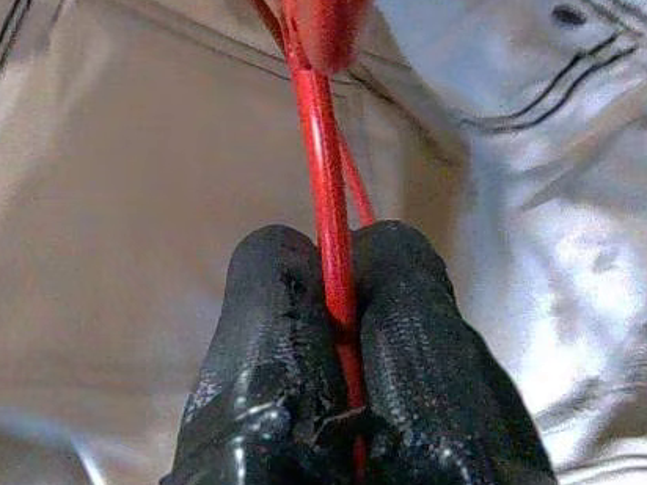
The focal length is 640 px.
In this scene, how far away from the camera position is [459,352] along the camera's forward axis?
67 mm

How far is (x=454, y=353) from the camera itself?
2.65 inches

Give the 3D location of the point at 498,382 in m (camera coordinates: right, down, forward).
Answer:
(0.017, 0.014, 0.065)

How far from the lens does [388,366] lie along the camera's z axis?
6.9cm

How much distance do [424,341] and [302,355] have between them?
1.4 centimetres

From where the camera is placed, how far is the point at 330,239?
0.077 meters

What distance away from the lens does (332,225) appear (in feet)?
0.248

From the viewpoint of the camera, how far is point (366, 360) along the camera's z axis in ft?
0.236

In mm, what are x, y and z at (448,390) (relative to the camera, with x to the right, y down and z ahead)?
(12, 14, 64)

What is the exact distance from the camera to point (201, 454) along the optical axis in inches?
2.46

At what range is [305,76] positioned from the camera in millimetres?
71

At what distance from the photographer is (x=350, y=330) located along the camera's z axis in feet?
0.248

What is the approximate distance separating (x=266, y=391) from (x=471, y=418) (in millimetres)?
19

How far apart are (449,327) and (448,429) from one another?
13 mm

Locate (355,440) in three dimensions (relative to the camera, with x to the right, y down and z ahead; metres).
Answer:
(0.003, 0.019, 0.063)
